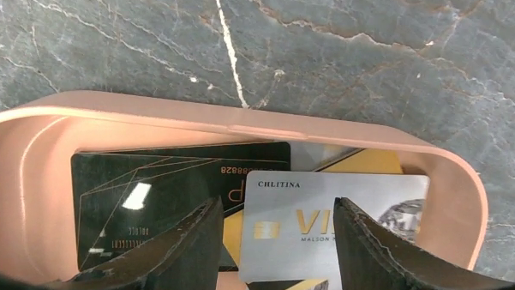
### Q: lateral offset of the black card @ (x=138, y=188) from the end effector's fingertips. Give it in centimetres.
Just about 6 cm to the left.

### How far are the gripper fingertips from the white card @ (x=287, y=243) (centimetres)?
3 cm, roughly.

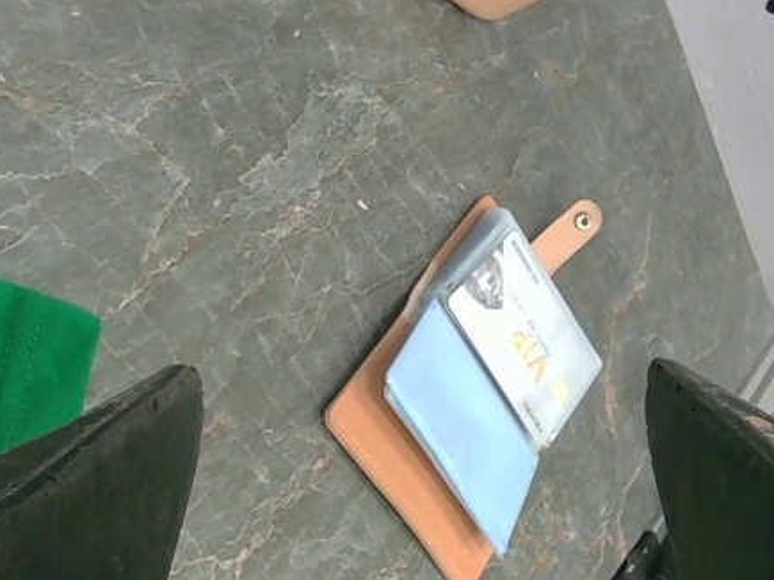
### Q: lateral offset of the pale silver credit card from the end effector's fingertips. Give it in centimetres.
Just about 4 cm to the right.

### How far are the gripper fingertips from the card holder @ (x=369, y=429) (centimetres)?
15 cm, roughly.

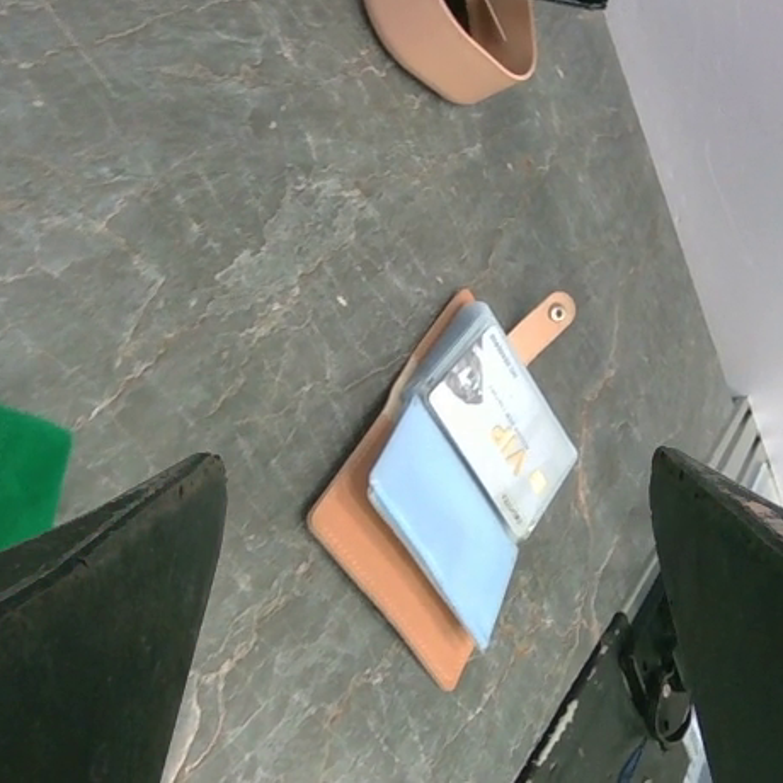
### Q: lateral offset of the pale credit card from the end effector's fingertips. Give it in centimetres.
Just about 2 cm to the right.

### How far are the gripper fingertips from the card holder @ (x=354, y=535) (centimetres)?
13 cm, roughly.

